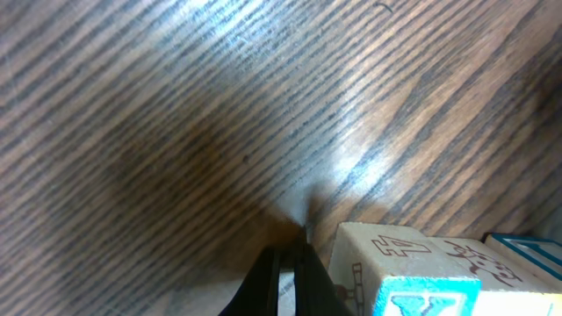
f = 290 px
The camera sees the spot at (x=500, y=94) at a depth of four inches.
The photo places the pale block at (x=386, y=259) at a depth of three inches.
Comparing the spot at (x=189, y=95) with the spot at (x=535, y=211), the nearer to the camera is the spot at (x=189, y=95).
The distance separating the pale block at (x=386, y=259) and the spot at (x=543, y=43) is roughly four inches.
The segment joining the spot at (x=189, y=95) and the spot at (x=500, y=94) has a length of four inches.
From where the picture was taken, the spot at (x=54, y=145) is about three inches away.
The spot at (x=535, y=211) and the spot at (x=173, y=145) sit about five inches from each other.
